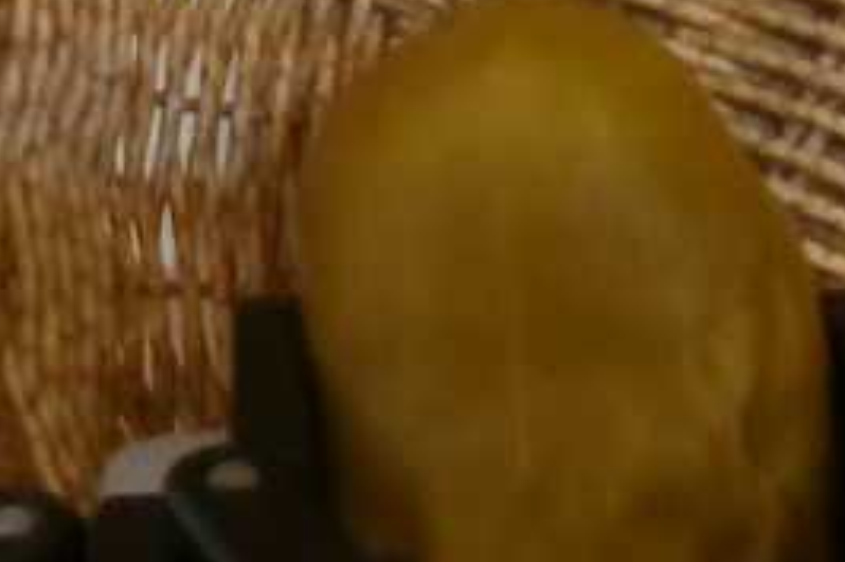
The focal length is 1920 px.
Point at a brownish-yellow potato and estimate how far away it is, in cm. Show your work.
Position in the image: (570, 328)
Edge pixels: (327, 390), (820, 318)
Size in pixels = sqrt((820 - 327)**2 + (390 - 318)**2) = 498 px
Actual size ~ 4.3 cm
Depth = focal length * actual size / size in pixels = 1920 * 4.3 / 498 = 16.6 cm
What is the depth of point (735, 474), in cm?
15.6
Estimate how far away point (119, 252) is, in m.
0.23
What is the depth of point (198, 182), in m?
0.23
